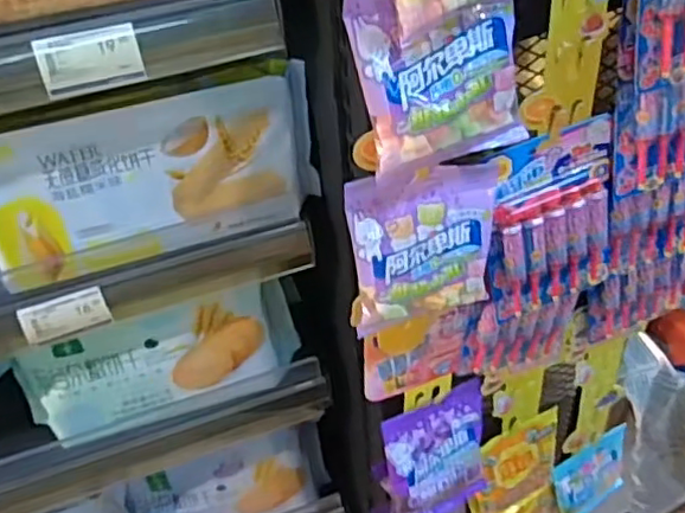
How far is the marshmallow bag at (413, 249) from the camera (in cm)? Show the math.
Edges: (496, 161), (360, 336)
Actual size ≈ 17.1 cm
Apparent size = √((496 - 360)² + (336 - 161)²) = 222 px
Focal length ≈ 690 px
Distance from the camera = focal length × actual size / apparent size = 690 × 17.1 / 222 = 53.1 cm
